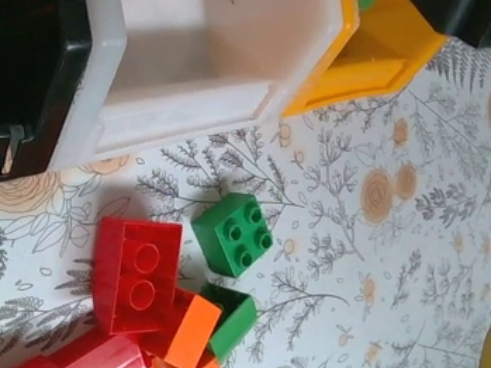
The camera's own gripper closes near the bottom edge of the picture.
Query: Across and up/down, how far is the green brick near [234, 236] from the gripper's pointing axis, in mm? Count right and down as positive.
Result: [3, 86]
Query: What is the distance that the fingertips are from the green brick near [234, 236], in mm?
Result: 183
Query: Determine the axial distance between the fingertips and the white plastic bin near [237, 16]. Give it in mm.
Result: 203
